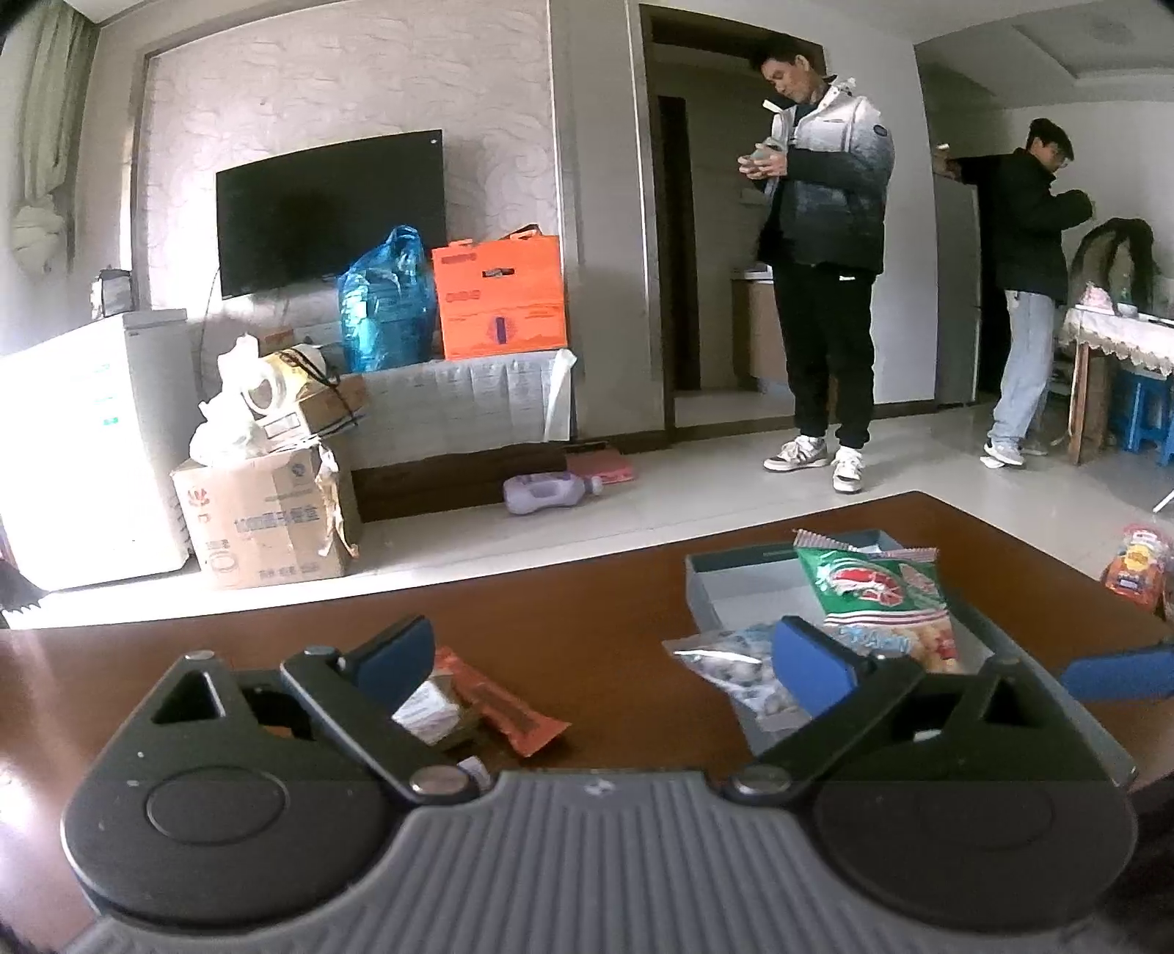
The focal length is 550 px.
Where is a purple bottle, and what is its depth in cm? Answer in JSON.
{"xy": [532, 492], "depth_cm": 183.2}
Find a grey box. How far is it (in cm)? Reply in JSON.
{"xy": [752, 584], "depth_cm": 41.2}
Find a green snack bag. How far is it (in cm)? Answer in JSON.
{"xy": [882, 601], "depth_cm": 27.5}
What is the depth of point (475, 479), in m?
1.924
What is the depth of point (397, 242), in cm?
174.2
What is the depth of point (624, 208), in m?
2.155
